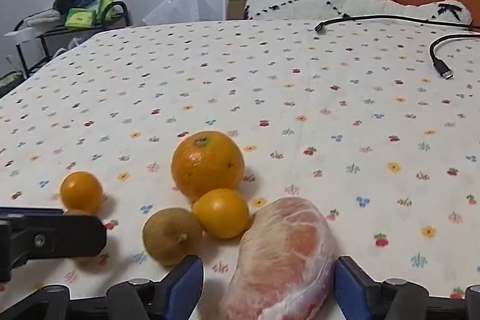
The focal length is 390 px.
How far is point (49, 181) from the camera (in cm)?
23.7
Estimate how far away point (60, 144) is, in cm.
27.1
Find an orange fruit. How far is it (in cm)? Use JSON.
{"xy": [207, 161], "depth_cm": 19.6}
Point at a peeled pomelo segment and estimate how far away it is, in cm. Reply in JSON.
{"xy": [281, 282], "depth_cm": 12.5}
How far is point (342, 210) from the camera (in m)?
0.200
